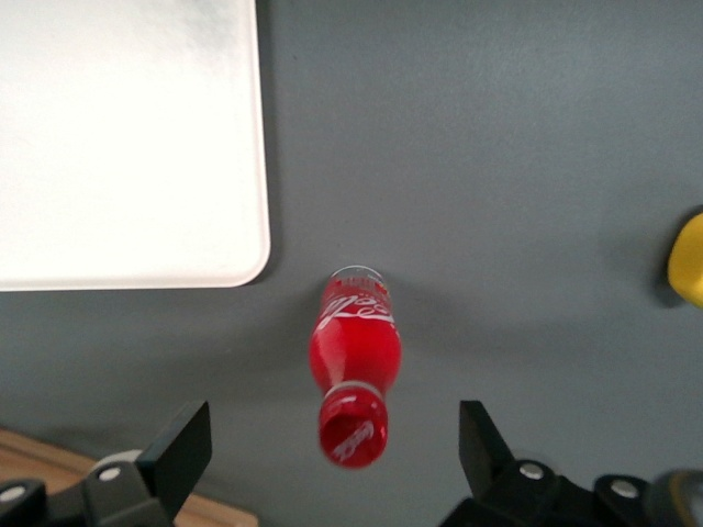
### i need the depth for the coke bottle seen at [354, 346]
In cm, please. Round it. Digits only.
21

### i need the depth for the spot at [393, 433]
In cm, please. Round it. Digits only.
36

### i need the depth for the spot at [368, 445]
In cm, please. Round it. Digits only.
16

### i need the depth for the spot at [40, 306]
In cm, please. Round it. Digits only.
34

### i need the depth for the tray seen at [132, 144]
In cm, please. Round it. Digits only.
31

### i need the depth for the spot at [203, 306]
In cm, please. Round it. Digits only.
34

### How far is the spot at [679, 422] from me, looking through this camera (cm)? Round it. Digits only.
37

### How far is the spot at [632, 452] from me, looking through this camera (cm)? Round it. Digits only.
37

